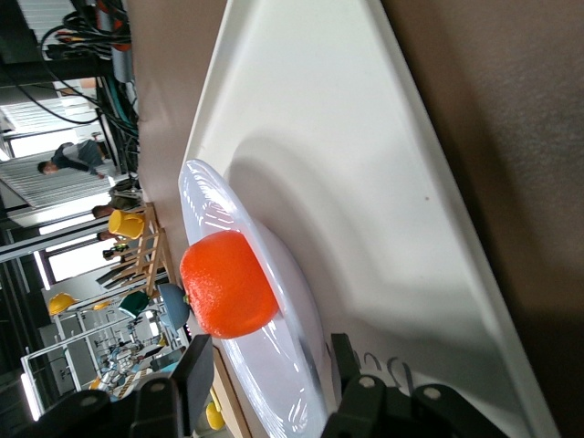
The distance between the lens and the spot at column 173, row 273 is 40.0 in.
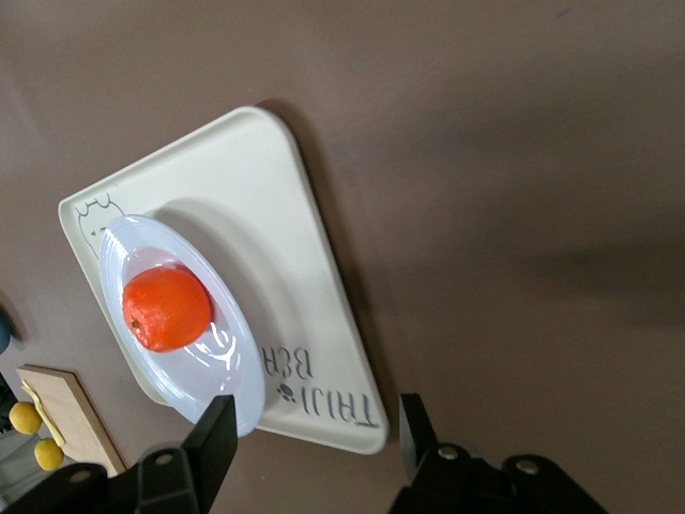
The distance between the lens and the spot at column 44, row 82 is 16.3 in.
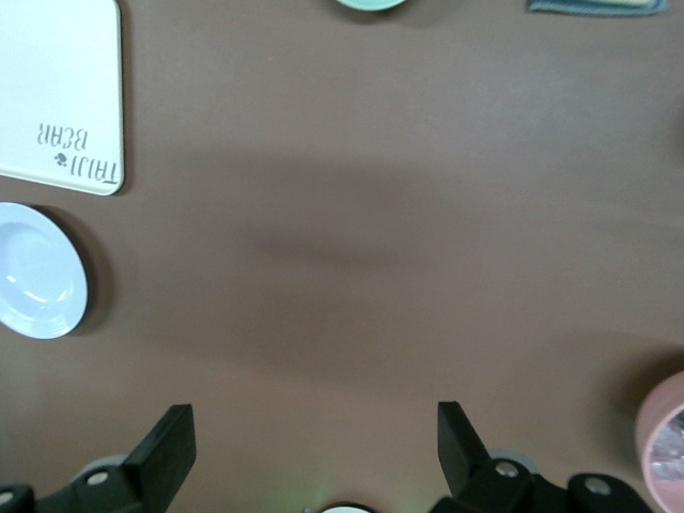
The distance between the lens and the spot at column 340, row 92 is 19.2 in.
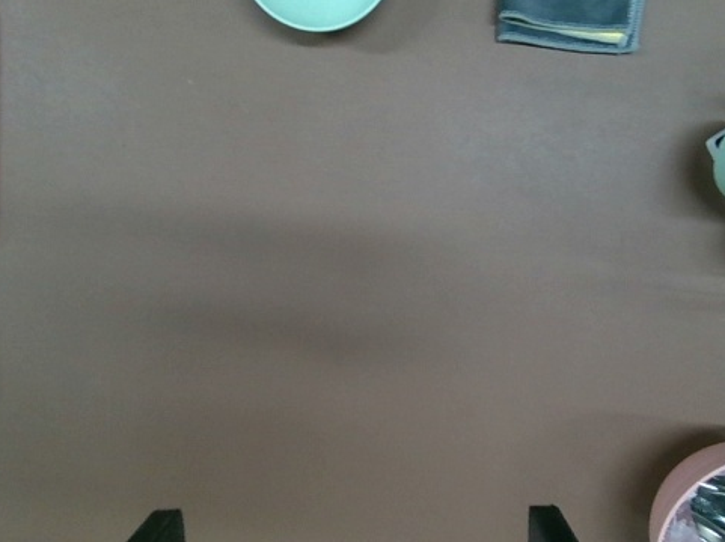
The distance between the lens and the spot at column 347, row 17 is 20.3 in.
